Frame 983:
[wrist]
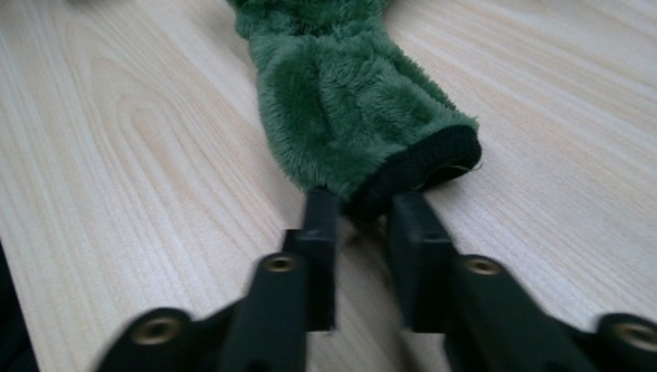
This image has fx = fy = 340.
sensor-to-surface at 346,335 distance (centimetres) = 10.2
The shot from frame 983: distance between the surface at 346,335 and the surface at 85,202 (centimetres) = 11.8
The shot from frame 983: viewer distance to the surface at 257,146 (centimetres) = 13.8
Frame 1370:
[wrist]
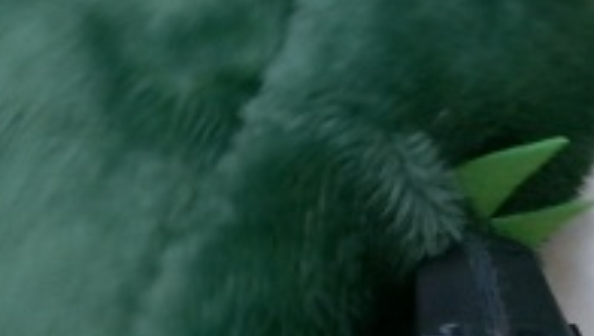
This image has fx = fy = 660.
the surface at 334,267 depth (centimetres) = 9.0
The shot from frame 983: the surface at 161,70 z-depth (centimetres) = 16.7
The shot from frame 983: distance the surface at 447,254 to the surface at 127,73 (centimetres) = 17.6
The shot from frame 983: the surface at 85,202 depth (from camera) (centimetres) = 13.8
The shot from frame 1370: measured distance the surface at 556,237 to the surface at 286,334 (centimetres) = 7.1
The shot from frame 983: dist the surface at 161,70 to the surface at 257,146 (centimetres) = 7.4
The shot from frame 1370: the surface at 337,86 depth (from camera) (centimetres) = 9.2
